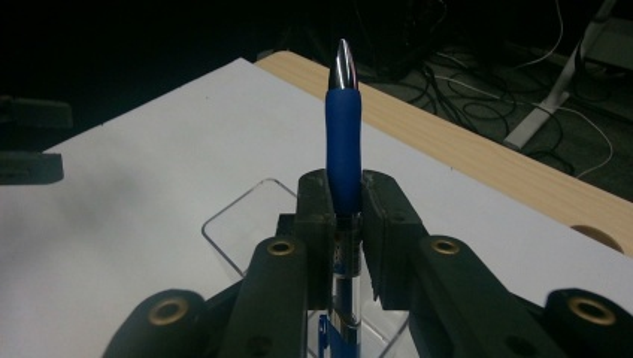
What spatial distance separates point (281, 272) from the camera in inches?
2.49

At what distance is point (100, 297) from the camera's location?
0.284 metres

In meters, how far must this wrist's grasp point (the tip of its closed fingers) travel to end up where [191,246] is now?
0.248

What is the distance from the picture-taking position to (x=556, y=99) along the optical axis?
134.8cm

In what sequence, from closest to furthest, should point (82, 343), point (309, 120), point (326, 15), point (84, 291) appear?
point (82, 343), point (84, 291), point (309, 120), point (326, 15)

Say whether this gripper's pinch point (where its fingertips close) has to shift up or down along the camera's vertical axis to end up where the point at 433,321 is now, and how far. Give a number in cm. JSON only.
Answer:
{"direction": "down", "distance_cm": 2.2}

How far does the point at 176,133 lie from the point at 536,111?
148.5cm

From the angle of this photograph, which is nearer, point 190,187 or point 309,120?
point 190,187

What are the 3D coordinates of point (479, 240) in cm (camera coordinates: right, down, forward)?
(15.2, 5.8, 30.0)

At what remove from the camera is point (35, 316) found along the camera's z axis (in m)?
0.275

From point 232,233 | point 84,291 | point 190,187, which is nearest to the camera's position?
point 232,233

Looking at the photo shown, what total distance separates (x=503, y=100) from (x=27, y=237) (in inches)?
66.59

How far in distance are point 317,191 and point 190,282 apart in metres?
0.244

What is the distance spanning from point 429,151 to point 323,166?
13.9 cm

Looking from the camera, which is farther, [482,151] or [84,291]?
[482,151]

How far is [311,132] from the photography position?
0.420 m

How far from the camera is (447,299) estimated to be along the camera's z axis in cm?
5.6

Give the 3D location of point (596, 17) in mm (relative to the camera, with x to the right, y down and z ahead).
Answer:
(955, -550, 1100)

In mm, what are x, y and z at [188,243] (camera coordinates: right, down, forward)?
(-125, 64, 318)

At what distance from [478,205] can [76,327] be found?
380 millimetres

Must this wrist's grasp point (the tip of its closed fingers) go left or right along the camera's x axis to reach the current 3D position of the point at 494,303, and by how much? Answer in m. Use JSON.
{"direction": "right", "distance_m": 0.021}

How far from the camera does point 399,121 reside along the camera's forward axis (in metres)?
0.453

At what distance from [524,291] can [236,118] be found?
14.94 inches

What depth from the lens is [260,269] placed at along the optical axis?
0.210 ft

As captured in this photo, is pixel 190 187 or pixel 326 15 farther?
pixel 326 15

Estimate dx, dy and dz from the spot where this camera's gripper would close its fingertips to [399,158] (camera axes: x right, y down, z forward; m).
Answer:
(0.088, -0.029, 0.266)

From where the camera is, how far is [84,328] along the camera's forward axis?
0.267m
